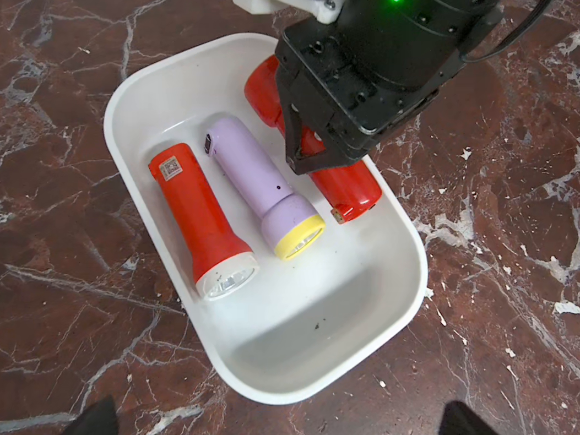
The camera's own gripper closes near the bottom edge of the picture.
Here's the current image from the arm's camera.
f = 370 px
The approach-axis offset between the TCP and the shallow white plastic tray at <325, 305> is 7.0 in.
Projected onto the approach axis, the distance from the fingertips to the lavender flashlight at <292, 224> comes to 7.1 in.
Lining my fingers up with the shallow white plastic tray at <325, 305> takes a sideways move of 1.6 in to the right.
The image puts the code sticker at <171, 167> at a depth of 11.5 in.
